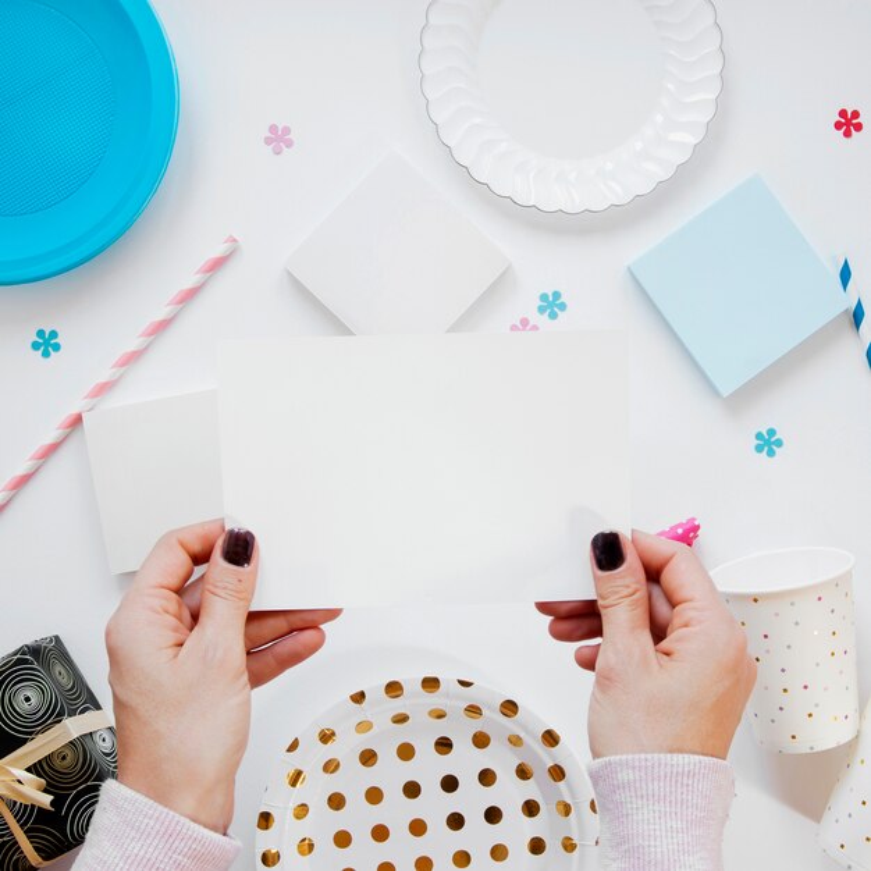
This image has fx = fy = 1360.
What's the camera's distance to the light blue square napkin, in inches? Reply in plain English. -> Close to 31.1 inches.
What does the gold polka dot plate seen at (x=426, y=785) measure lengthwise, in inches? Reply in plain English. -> 6.9 inches or so.
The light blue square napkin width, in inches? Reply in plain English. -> roughly 3.7 inches
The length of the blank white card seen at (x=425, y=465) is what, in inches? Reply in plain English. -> 7.6 inches.
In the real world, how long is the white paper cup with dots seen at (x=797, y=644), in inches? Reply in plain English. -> Looks like 4.2 inches.
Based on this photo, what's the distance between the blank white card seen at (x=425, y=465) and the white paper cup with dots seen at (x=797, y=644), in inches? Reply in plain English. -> Straight line: 8.9 inches.
